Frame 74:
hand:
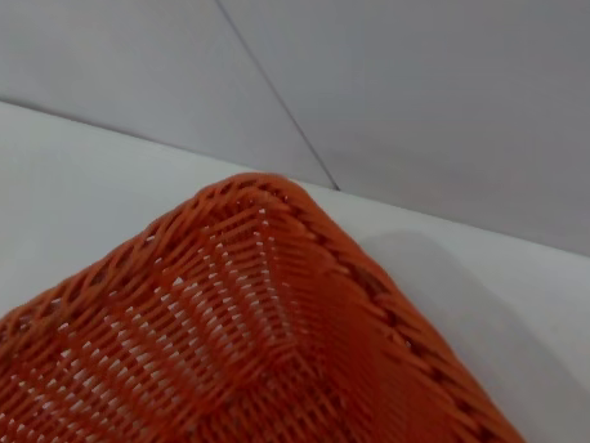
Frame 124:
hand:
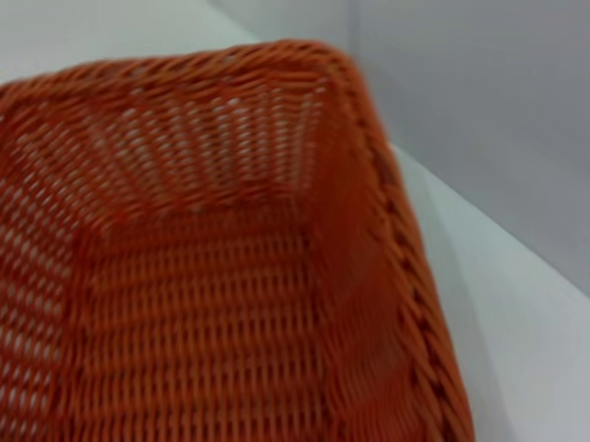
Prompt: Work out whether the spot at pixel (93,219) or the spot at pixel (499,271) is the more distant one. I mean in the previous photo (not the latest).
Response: spot at pixel (93,219)

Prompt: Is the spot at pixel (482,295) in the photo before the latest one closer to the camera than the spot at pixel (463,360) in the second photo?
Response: No

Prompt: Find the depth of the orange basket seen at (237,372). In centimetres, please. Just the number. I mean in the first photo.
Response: 36.7

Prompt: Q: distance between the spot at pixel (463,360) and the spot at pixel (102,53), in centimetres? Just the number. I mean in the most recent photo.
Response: 34.3

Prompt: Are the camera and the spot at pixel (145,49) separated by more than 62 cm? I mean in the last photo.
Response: No

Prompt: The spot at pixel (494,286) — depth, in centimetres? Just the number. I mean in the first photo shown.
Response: 35.3

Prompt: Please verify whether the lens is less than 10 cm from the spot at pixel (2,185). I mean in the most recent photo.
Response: No

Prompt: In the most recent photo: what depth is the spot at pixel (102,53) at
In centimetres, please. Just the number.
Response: 43.4

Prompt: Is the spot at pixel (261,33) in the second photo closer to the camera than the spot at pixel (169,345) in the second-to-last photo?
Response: No

